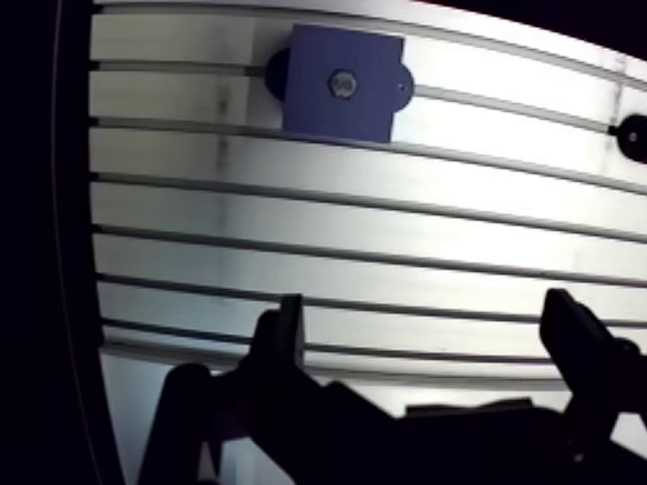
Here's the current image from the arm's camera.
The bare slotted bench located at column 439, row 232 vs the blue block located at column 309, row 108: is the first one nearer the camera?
no
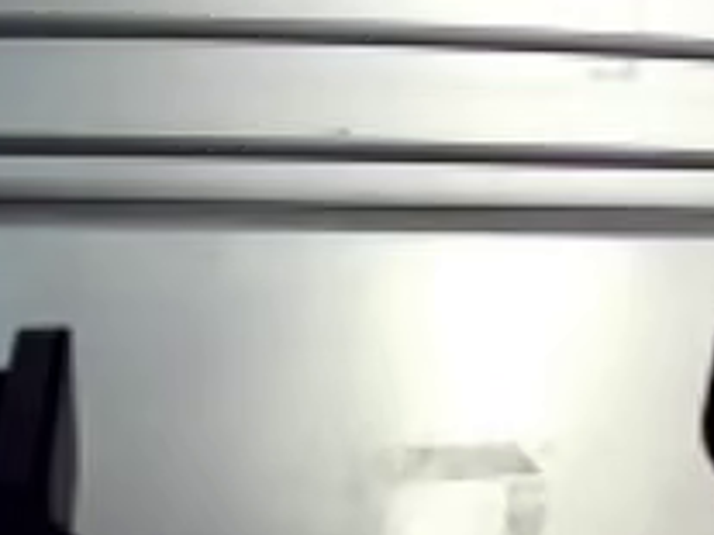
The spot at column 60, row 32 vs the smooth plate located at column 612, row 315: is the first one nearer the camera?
yes
